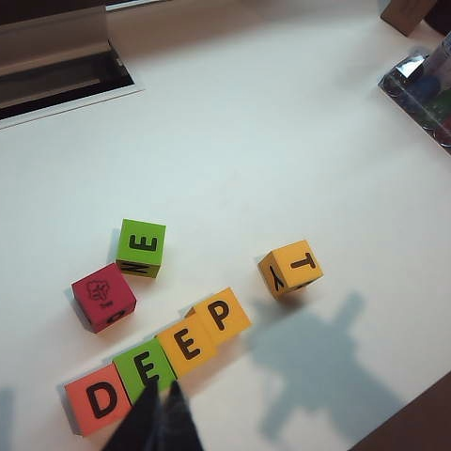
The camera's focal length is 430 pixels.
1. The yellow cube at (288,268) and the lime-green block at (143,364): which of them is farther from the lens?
yellow cube
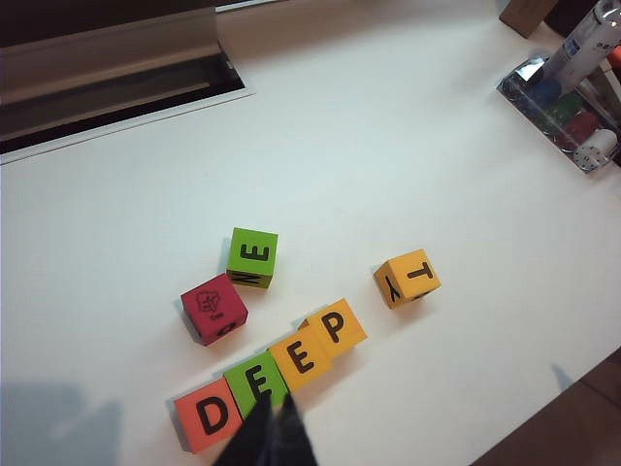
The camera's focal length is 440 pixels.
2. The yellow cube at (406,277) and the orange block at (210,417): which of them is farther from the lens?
yellow cube
